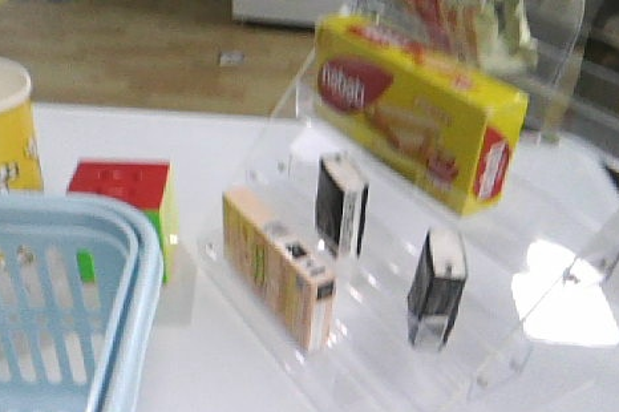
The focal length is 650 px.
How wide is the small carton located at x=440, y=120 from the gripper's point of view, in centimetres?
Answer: The width of the small carton located at x=440, y=120 is 8.6 cm.
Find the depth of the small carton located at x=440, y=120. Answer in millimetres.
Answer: Along the camera's viewing axis, the small carton located at x=440, y=120 is 451 mm out.
